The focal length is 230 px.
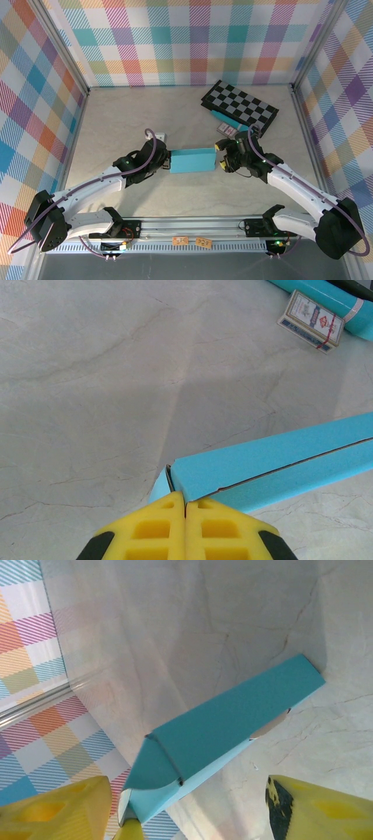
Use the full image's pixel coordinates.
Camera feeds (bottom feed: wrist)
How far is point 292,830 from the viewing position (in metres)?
0.071

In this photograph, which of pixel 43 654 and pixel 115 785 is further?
pixel 115 785

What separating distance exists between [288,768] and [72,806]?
22.1 cm

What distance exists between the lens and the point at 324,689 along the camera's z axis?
0.168 metres

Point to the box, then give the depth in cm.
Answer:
(233, 714), 12.5 cm

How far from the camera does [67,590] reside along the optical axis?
16.41 inches

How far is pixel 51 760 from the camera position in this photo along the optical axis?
73.4cm

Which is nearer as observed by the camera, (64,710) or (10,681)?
(10,681)

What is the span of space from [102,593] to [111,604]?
22 mm

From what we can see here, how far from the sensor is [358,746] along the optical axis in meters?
0.171

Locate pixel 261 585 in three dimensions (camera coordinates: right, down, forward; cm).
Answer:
(5.6, -8.4, 16.5)

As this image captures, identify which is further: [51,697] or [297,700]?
[51,697]

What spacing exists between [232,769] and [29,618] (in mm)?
592

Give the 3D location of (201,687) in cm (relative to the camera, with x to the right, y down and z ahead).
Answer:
(2.1, -1.5, 27.4)

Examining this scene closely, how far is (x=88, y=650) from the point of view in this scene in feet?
1.616

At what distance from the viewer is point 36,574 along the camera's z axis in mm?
496

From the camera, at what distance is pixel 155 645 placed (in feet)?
0.980

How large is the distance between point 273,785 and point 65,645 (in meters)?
0.649
